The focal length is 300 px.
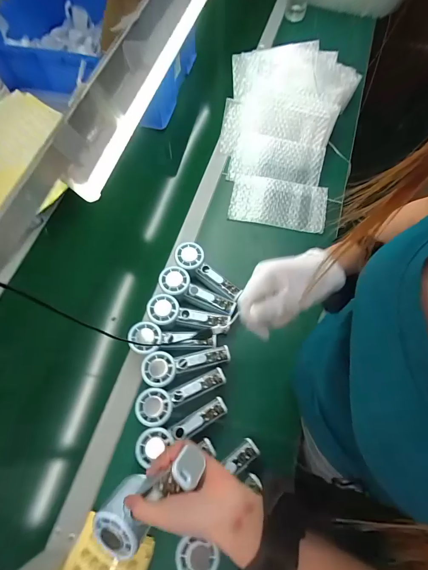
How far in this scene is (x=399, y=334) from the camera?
23.6 centimetres

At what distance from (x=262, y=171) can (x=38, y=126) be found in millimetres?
507

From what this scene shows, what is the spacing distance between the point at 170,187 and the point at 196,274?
3.148 feet

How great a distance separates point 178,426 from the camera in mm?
492

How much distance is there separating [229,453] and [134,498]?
26.8cm

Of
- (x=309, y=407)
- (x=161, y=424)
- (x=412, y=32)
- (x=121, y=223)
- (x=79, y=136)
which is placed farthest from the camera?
(x=121, y=223)

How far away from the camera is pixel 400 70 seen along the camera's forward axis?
1134 mm

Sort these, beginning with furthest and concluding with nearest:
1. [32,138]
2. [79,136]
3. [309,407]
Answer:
[32,138]
[309,407]
[79,136]

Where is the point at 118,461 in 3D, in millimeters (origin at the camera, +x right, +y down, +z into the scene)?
(-164, 304, 524)

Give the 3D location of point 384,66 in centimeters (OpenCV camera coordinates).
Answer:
(61.6, -78.9, 110.0)

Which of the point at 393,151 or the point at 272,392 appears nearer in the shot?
the point at 272,392

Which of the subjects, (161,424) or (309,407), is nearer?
(161,424)

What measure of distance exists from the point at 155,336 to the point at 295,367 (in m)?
0.275

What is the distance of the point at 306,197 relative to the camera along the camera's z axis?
27.81 inches

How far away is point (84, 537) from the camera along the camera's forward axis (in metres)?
0.454

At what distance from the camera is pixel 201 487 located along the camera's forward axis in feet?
0.958

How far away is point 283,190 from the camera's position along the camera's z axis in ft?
2.325

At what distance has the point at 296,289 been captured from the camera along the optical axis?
28.5 cm

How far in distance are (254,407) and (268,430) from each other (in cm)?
4.7

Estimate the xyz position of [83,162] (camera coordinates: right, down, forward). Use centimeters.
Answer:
(-11.9, -11.2, 27.7)

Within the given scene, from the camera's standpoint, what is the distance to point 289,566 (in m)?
0.246

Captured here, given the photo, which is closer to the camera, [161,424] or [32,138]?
[161,424]

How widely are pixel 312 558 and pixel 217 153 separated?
780 millimetres
